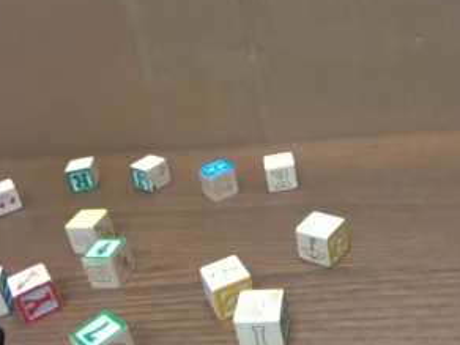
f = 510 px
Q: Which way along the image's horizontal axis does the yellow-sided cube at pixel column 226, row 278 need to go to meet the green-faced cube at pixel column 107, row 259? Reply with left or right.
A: left
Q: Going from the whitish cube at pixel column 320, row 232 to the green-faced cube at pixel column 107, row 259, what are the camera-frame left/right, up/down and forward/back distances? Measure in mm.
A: left by 172, down by 24, forward by 13
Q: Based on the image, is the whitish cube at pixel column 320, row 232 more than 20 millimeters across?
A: yes
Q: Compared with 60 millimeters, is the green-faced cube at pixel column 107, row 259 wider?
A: no
